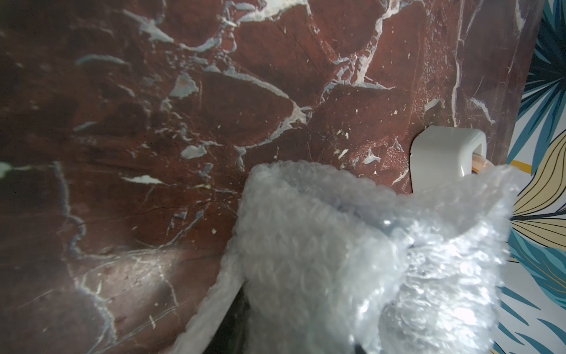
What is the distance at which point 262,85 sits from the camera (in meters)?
0.12

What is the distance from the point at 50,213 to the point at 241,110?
0.325ft

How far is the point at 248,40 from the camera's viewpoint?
0.378ft

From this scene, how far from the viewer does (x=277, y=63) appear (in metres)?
0.13

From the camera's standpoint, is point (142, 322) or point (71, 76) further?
point (142, 322)

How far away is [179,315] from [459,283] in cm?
15.0

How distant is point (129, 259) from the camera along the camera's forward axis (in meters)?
0.10

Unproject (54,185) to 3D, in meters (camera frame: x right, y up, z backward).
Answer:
(-0.098, -0.004, -0.086)

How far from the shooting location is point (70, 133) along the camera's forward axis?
0.09 metres

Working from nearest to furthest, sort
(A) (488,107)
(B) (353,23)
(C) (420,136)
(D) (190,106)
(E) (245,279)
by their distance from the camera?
(E) (245,279), (D) (190,106), (B) (353,23), (C) (420,136), (A) (488,107)

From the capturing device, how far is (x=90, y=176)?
0.298 feet

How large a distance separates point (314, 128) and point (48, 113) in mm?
140

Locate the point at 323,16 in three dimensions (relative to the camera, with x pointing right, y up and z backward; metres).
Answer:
(0.029, 0.104, -0.137)

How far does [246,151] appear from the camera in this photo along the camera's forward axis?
0.415 ft

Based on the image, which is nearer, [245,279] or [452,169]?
[245,279]

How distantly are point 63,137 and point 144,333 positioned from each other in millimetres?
106

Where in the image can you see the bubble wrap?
[337, 245]

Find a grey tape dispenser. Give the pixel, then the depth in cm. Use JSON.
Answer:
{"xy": [440, 156], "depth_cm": 20.1}

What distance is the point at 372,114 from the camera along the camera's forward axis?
0.594 ft
